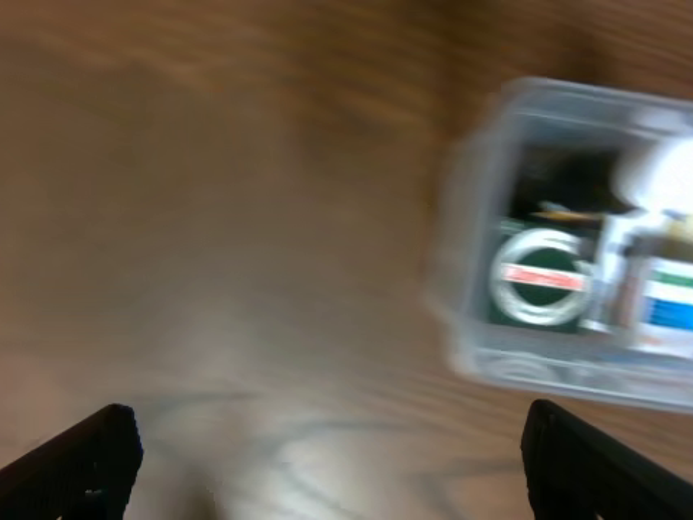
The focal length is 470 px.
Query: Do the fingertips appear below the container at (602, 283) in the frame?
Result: Yes
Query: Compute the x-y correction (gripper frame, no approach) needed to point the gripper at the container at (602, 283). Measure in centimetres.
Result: Right 16.8 centimetres, down 6.1 centimetres
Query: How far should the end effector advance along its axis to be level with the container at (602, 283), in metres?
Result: Around 0.171 metres
